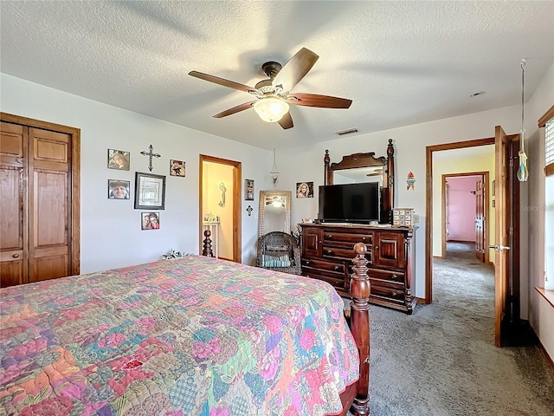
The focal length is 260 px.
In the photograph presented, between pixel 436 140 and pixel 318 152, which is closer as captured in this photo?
pixel 436 140

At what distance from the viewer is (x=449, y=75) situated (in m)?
2.30

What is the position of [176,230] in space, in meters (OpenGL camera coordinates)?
(-1.48, -0.32, -3.77)

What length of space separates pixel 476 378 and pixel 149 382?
7.78 ft

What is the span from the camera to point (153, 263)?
7.50ft

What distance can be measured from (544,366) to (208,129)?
4.48m

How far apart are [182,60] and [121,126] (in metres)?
1.56

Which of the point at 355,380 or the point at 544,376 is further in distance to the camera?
the point at 544,376

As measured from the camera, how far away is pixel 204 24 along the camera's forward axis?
5.60 feet

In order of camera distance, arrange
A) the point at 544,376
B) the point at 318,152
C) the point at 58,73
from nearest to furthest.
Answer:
1. the point at 544,376
2. the point at 58,73
3. the point at 318,152

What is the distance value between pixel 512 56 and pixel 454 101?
881 millimetres

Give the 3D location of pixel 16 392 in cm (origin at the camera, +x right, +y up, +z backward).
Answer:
(-69, -49, -68)

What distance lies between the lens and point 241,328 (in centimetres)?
105

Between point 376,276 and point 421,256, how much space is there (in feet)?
2.41

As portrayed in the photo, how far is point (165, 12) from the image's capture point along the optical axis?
161 centimetres

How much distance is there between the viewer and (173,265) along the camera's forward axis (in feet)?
7.21

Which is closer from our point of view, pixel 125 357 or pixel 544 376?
pixel 125 357

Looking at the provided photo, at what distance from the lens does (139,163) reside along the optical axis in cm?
335

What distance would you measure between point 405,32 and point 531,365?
9.09 feet

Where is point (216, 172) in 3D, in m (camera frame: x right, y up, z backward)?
(-1.37, 0.82, -5.85)

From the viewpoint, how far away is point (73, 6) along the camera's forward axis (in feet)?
5.11

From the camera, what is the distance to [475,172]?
6230 millimetres

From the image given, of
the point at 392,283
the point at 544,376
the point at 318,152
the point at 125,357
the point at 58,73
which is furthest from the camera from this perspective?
the point at 318,152
